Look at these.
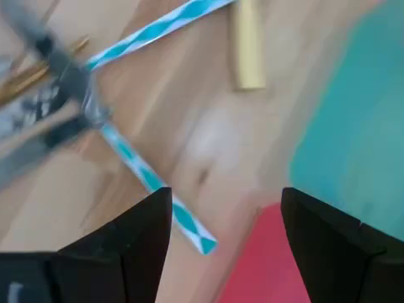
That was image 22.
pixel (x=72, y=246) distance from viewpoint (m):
0.061
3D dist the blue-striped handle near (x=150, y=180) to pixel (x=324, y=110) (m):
0.161
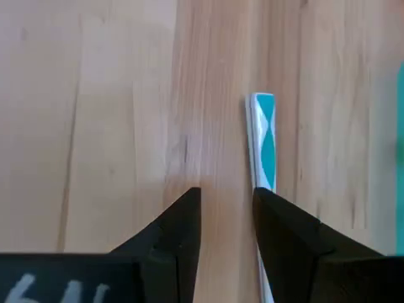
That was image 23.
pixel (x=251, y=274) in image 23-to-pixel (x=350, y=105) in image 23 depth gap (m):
0.030
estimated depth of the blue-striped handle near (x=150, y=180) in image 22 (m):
0.202
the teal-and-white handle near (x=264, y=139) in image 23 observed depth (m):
0.147
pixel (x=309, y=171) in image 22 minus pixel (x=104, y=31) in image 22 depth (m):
0.047
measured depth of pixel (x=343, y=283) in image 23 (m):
0.049
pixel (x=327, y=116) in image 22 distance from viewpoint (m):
0.239
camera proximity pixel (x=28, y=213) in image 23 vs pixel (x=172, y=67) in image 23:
pixel (x=28, y=213) in image 23
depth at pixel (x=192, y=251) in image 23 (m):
0.078
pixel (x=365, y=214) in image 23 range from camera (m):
0.184
